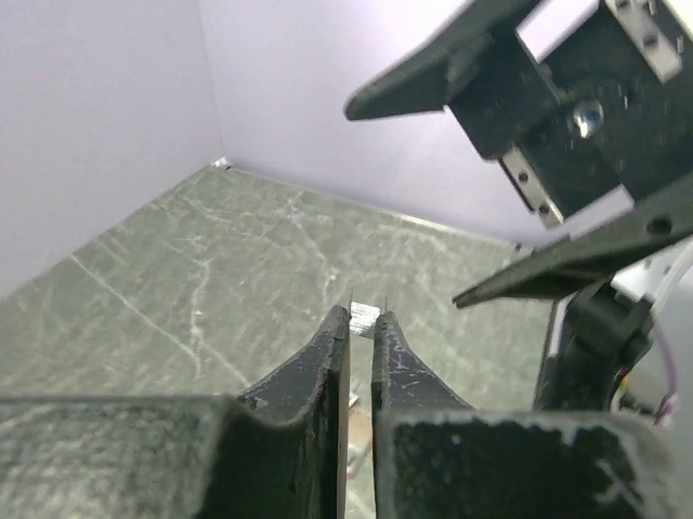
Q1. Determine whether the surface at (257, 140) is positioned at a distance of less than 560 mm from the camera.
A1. no

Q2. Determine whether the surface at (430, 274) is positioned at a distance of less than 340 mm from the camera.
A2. no

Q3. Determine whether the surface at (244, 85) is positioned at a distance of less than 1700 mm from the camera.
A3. yes

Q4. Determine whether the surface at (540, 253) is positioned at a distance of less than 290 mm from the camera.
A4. yes

